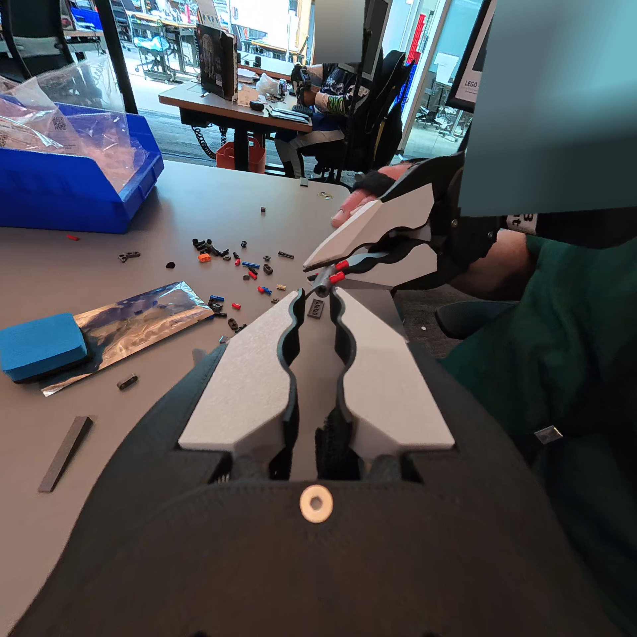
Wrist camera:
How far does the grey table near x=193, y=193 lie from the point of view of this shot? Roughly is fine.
~50 cm

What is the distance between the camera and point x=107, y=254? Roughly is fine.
~35 cm

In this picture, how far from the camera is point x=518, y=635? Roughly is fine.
~4 cm

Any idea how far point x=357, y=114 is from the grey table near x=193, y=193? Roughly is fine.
~170 cm

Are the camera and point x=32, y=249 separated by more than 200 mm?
yep

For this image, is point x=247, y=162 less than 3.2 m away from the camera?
yep

